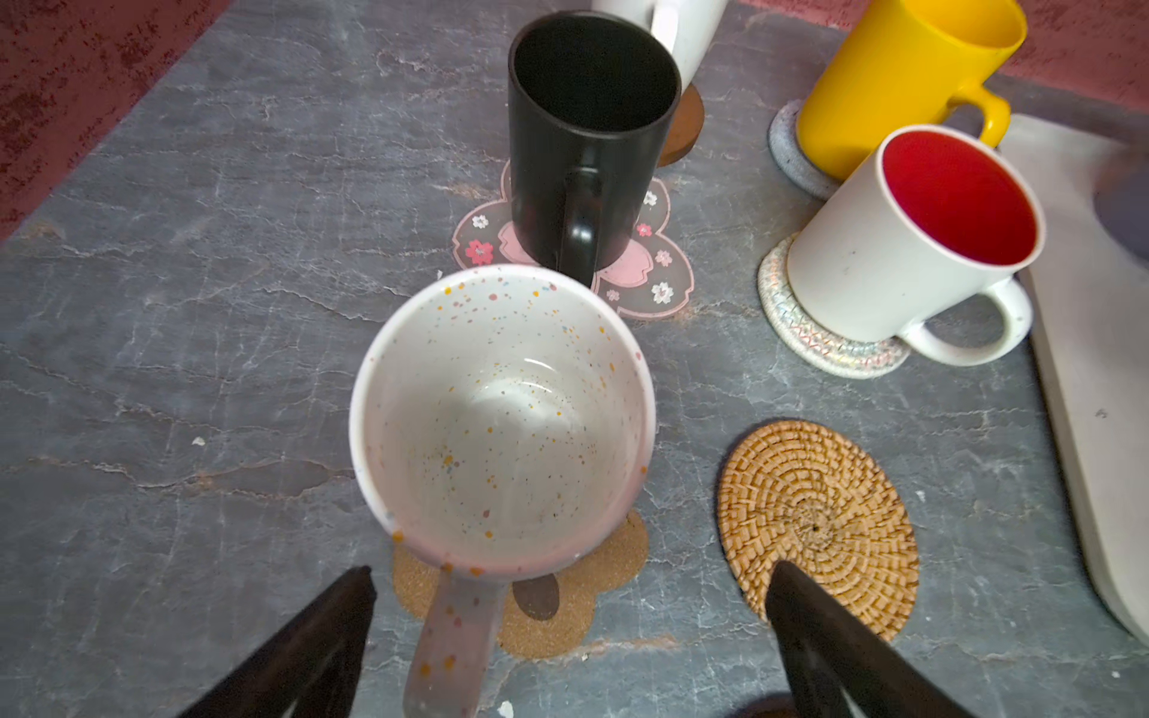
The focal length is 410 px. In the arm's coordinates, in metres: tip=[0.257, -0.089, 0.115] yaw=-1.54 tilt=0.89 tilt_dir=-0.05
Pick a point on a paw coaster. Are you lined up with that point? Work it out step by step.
Paw coaster: pixel (578, 597)
Spot straight below the gripper: (561, 585)
Error right in the image ~ 0.017 m
Error up in the image ~ -0.012 m
Image right, in the arm's axes = (cos(yaw), sin(yaw)) = (cos(-1.54), sin(-1.54)) = (0.031, -1.000)
Image up, in the arm's axes = (-sin(yaw), cos(yaw)) = (1.000, 0.031)
Move = error right * image right + error up * image up = 0.017 * (0.031, -1.000) + (-0.012) * (1.000, 0.031) = (-0.011, -0.017) m
New position = tip + move = (0.257, -0.089) + (-0.011, -0.017) = (0.246, -0.106) m
Length of the move = sqrt((-0.011)**2 + (-0.017)**2) = 0.02025 m
Lined up (within 0.02 m)? 0.02025 >= 0.02, so no
